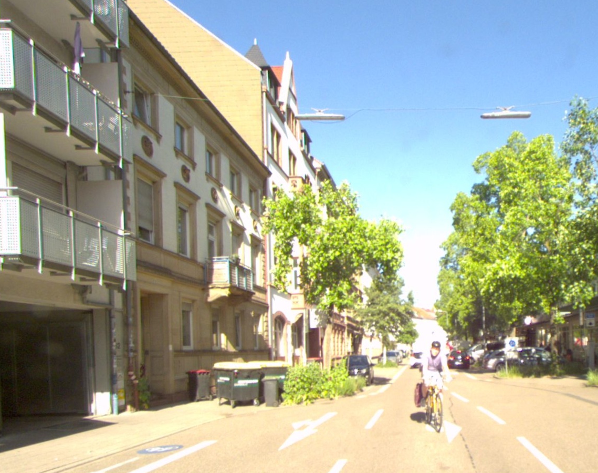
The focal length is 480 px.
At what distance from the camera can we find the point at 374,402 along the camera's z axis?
1497 cm

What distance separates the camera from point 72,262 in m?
10.9

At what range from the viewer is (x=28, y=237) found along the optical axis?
10.0 meters

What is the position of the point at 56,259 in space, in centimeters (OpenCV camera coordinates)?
(-433, 56, 1055)

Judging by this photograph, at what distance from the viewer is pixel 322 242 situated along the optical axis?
16.7 metres

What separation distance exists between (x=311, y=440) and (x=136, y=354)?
7347 millimetres

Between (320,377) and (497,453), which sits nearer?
(497,453)

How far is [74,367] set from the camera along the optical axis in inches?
536

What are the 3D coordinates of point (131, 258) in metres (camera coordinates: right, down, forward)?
(-3.74, 0.65, 12.84)

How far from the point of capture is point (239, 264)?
1994 cm

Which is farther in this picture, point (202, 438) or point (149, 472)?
point (202, 438)

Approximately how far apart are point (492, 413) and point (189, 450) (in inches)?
278

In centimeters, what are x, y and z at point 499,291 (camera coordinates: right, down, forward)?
(1035, 256, 2333)

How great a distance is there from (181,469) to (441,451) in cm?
408

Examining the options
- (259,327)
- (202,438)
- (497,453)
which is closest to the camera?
(497,453)

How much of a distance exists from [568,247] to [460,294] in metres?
44.6

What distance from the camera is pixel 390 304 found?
3908 centimetres

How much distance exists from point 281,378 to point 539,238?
14.8m

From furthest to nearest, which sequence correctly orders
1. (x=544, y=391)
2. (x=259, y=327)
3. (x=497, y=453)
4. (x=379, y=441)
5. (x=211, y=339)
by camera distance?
(x=259, y=327)
(x=211, y=339)
(x=544, y=391)
(x=379, y=441)
(x=497, y=453)

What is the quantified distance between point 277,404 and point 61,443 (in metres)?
5.92

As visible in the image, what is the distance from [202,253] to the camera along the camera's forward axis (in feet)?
64.3

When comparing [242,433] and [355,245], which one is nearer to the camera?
[242,433]

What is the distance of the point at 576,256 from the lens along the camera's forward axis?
16.5 metres
